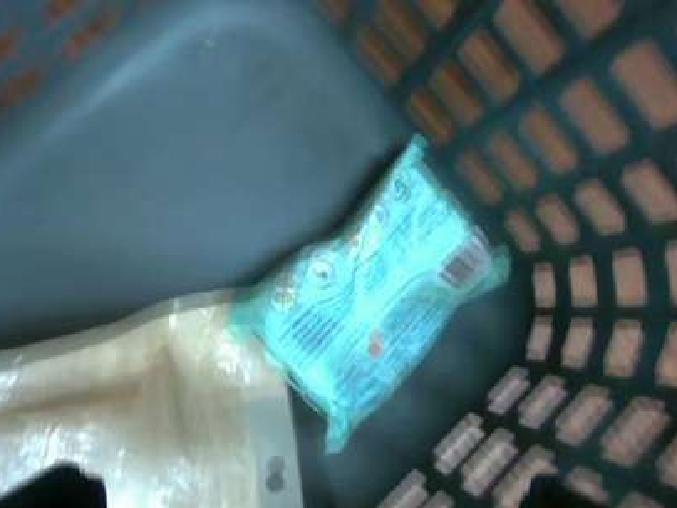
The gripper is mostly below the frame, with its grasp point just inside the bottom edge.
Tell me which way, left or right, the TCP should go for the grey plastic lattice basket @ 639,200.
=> right
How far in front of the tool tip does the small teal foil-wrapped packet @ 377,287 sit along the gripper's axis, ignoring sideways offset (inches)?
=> 5.5 inches
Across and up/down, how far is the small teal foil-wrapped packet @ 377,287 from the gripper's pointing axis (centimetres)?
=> 3.1 centimetres to the right, 2.3 centimetres down
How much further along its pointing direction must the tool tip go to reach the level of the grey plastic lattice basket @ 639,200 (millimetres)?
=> 110 millimetres
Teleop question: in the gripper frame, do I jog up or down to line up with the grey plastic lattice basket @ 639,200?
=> up
